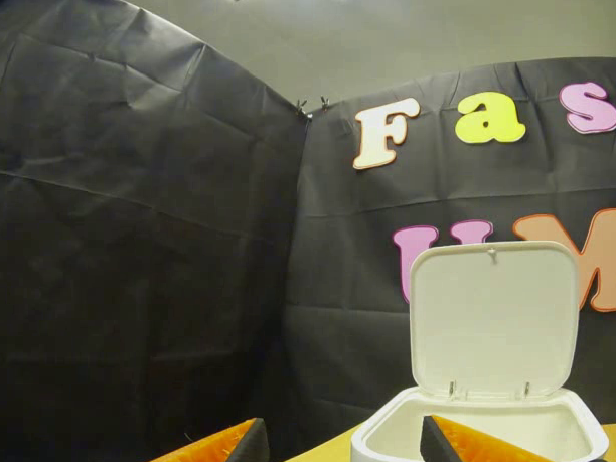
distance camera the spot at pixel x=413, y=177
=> 96.0 cm.
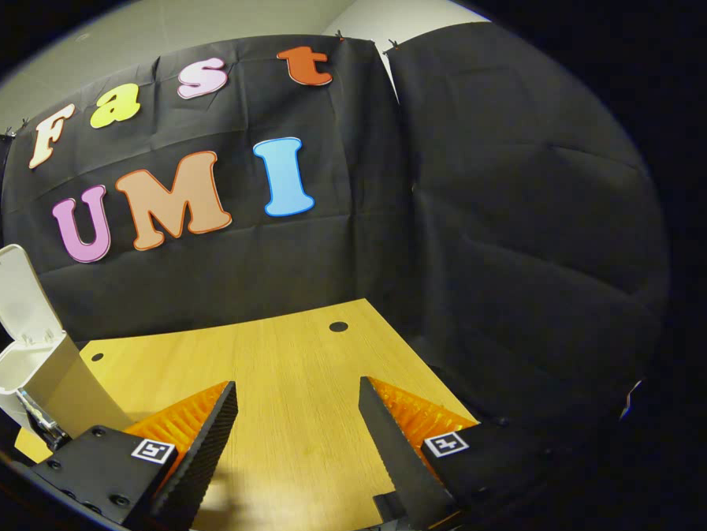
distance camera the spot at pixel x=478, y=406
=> 81.1 cm.
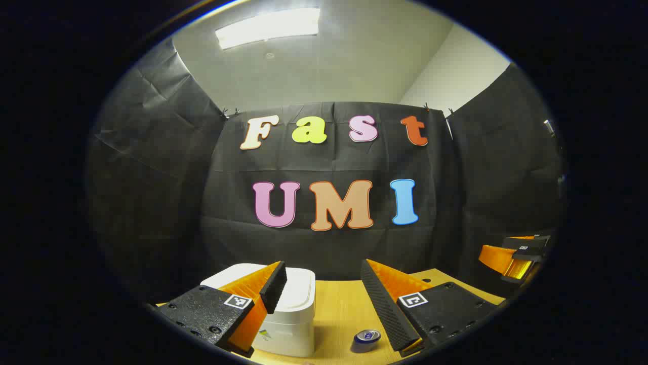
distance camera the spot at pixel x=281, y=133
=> 98.7 cm.
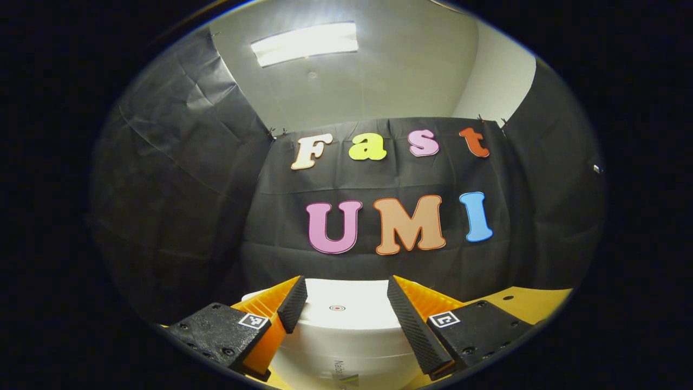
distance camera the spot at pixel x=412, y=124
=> 97.1 cm.
